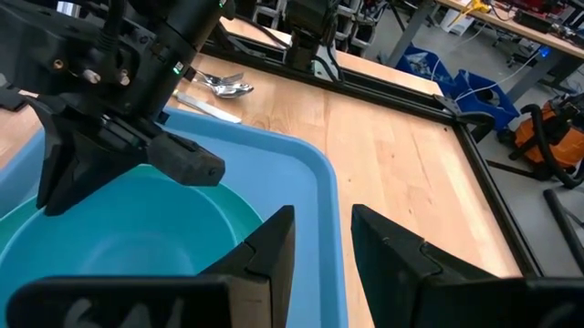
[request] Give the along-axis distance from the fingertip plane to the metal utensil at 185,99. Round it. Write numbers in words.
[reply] thirty-five centimetres
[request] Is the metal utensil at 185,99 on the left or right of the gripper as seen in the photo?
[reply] left
